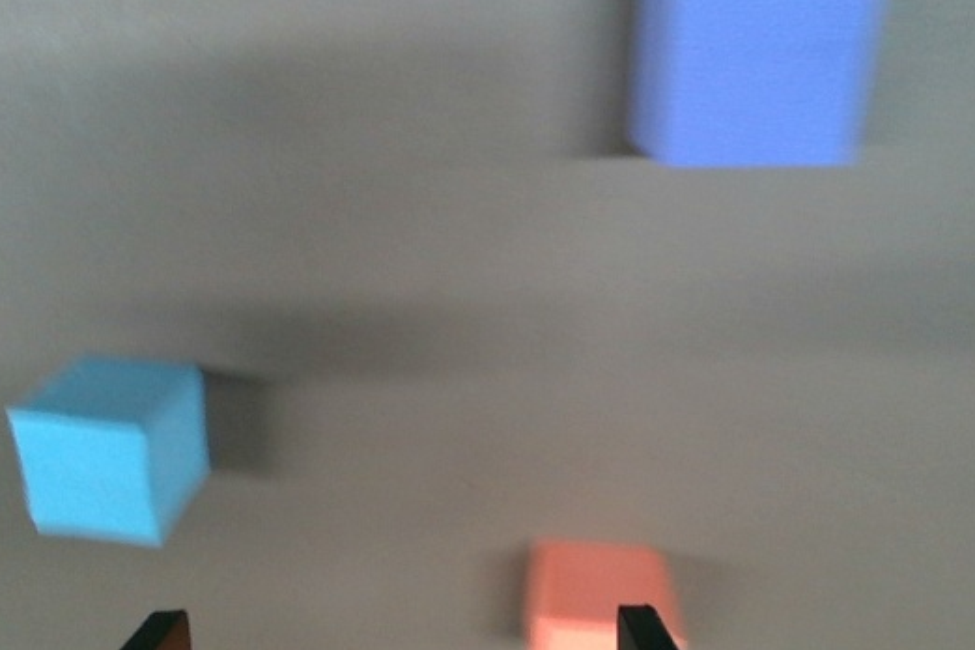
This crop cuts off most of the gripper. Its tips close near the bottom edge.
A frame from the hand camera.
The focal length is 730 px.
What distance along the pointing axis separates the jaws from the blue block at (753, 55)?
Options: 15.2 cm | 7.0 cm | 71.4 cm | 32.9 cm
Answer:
7.0 cm
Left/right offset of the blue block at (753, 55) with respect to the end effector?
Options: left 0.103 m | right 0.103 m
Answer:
right 0.103 m
